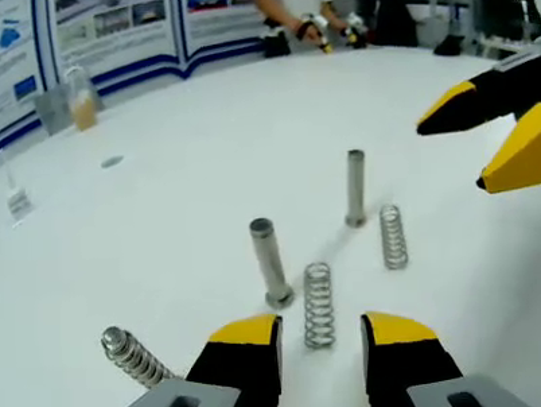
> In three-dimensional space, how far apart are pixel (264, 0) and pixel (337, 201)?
Somewhere around 131.2 cm.
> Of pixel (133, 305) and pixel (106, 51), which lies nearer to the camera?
It's pixel (133, 305).
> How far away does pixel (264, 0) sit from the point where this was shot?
Pixel (264, 0) sits about 112.2 cm away.
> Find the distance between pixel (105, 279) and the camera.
Depth: 19.7 cm.
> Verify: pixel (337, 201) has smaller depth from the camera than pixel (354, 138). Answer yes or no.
Yes.
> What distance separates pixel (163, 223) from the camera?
About 24.9 cm from the camera.
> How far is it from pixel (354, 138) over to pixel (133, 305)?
Close to 29.9 cm.
